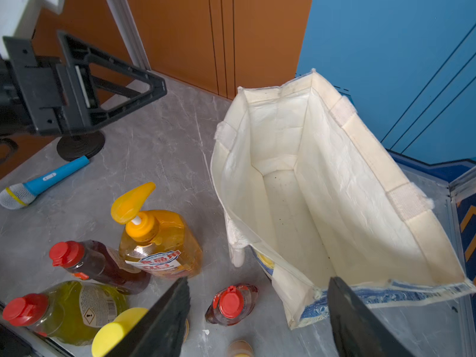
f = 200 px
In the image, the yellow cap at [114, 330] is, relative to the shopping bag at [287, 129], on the left.
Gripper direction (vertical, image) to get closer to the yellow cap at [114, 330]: down.
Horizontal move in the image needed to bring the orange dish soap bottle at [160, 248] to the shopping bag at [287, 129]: right.
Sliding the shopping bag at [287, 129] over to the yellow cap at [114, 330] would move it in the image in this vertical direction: down.
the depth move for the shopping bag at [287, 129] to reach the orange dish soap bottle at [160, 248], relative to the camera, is closer
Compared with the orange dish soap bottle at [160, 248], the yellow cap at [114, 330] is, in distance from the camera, closer.
